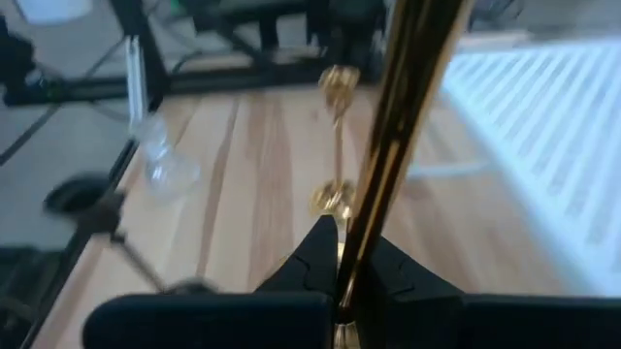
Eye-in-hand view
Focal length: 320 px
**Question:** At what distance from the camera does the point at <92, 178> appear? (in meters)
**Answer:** Looking through the camera, the point at <92, 178> is about 0.181 m away.

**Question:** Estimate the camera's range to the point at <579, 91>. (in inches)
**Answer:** The distance from the camera to the point at <579, 91> is 9.5 in.

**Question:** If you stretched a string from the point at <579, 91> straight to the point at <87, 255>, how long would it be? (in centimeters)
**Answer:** The distance separating the point at <579, 91> and the point at <87, 255> is roughly 48.3 cm.

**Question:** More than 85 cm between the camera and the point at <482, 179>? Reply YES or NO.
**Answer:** NO

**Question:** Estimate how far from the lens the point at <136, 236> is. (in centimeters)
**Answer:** Seen from the camera, the point at <136, 236> lies at a depth of 35.5 cm.

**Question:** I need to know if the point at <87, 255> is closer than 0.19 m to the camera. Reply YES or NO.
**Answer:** NO

